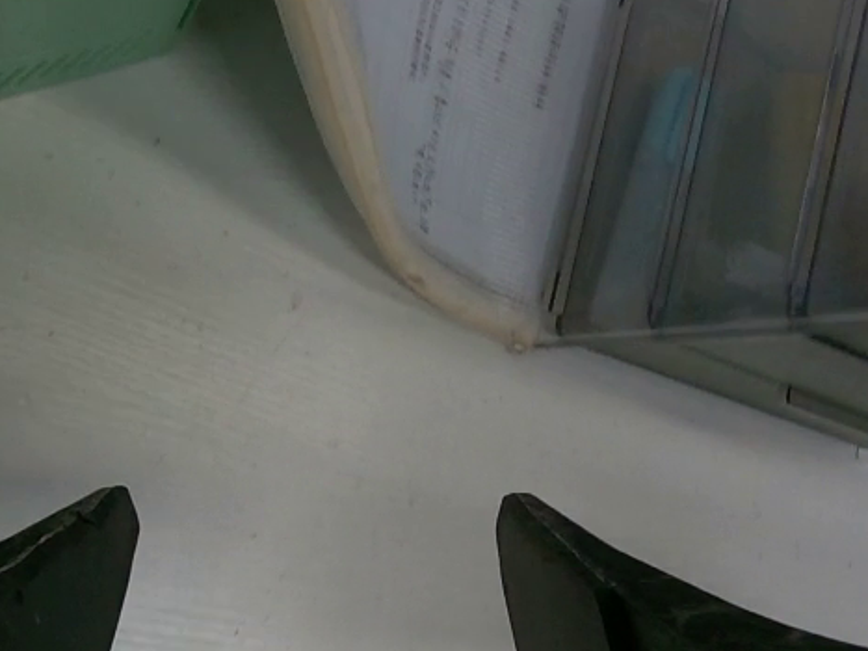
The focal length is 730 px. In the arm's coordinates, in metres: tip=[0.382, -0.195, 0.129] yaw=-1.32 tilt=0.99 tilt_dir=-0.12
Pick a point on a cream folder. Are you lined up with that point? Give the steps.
Cream folder: at (482, 123)
Spot straight below the gripper: (167, 477)
Error right in the image: about 0.122 m
Error up in the image: about 0.139 m
Image right, in the arm's axes = (cos(yaw), sin(yaw)) = (cos(-1.32), sin(-1.32)) = (0.248, -0.969)
Image up, in the arm's axes = (-sin(yaw), cos(yaw)) = (0.969, 0.248)
Move = error right * image right + error up * image up = 0.122 * (0.248, -0.969) + 0.139 * (0.969, 0.248) = (0.165, -0.084) m
Goal = tip + move = (0.382, -0.195) + (0.165, -0.084) = (0.547, -0.279) m
Distance to move = sqrt(0.165^2 + (-0.084)^2) = 0.185 m
Lined up (within 0.02 m)? 0.185 >= 0.02, so no
